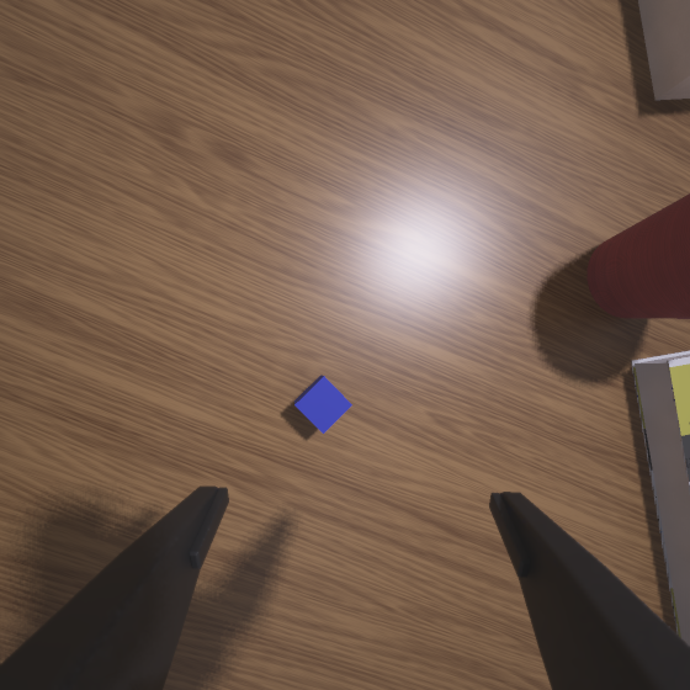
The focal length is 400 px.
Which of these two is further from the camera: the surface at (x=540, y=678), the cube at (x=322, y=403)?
surface at (x=540, y=678)
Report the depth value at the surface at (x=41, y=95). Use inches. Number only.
8
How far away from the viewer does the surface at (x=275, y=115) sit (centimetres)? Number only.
23
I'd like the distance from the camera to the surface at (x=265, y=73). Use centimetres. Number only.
23
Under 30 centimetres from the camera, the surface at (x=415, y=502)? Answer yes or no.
Yes
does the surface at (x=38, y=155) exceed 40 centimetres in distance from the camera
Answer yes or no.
No
